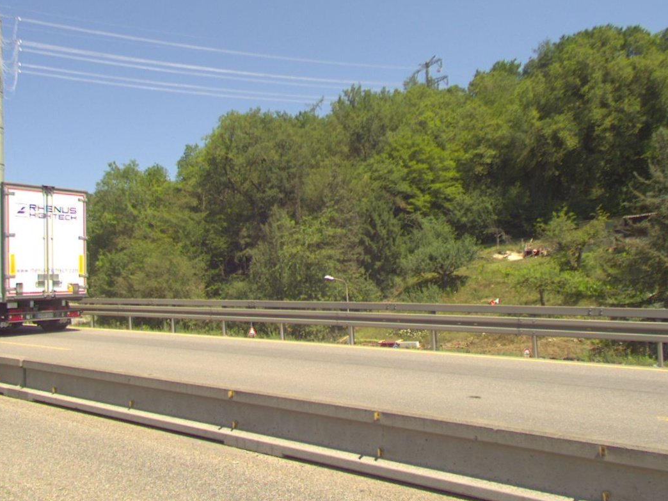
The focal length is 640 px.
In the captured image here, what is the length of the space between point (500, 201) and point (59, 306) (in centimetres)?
6054

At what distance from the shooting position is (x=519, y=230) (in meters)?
70.5

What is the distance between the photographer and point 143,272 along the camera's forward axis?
229 feet

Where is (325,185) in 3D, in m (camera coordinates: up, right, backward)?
(6.27, -0.97, -64.33)

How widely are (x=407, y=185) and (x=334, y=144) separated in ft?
31.6

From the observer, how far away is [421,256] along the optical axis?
204 ft

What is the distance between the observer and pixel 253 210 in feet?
255

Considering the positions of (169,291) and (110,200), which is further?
(169,291)

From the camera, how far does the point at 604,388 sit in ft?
28.2

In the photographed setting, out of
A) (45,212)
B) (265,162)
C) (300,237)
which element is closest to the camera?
(45,212)

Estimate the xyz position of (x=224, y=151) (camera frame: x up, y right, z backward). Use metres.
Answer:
(11.30, -12.78, -74.08)

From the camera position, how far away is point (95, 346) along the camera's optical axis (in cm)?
1394

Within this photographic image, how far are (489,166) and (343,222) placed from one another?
24.5m

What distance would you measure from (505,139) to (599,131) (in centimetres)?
1005

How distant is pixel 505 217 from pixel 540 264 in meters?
11.3

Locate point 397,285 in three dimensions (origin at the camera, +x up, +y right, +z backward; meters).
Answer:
(-3.41, 6.15, -64.62)

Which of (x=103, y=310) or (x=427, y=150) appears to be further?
(x=427, y=150)

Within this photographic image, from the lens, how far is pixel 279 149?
246ft

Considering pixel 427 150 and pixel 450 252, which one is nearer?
pixel 450 252

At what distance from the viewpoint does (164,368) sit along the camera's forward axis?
34.3 feet

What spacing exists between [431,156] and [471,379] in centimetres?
6465

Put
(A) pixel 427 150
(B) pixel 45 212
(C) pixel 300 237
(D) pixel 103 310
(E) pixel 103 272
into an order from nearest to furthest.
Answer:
(B) pixel 45 212
(E) pixel 103 272
(D) pixel 103 310
(C) pixel 300 237
(A) pixel 427 150

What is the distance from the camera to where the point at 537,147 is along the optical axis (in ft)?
235
